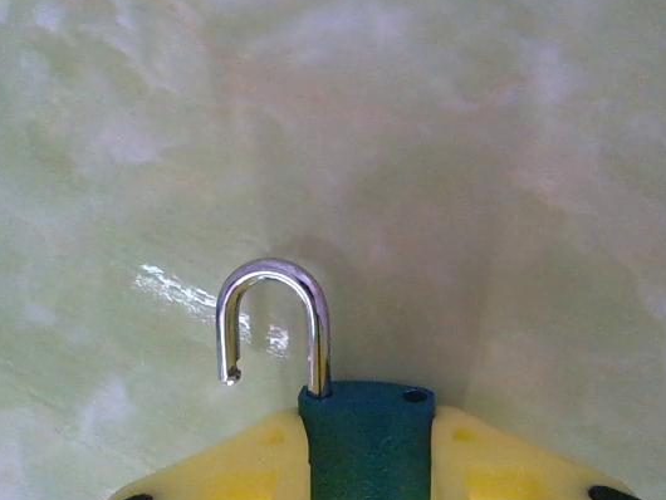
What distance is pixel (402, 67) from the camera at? 3.3 in
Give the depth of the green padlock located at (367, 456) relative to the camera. 3.3 in
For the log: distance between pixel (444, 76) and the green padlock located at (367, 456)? 2.6 in
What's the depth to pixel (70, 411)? 4.5 in
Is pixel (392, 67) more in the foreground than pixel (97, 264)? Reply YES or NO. YES
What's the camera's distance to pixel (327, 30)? 3.4 in
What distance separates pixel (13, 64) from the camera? 3.9 in
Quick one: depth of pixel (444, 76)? 3.3 in
